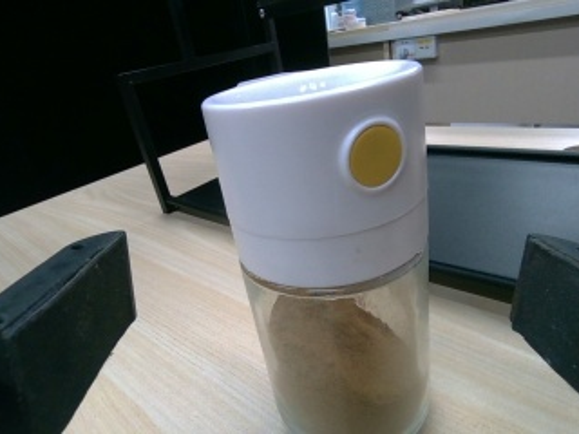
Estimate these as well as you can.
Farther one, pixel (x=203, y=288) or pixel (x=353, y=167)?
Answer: pixel (x=203, y=288)
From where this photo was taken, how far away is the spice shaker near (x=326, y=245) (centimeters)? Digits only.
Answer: 10.9
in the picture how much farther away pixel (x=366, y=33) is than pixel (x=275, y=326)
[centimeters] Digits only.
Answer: 149.6
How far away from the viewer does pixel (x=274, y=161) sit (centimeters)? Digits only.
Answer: 10.0
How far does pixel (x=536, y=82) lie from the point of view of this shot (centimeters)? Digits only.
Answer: 139.5
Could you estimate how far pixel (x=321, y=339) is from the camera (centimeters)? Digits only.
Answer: 12.5
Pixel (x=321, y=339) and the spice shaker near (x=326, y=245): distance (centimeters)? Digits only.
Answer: 3.5
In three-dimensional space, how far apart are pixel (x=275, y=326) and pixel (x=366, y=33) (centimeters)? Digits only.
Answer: 172.6
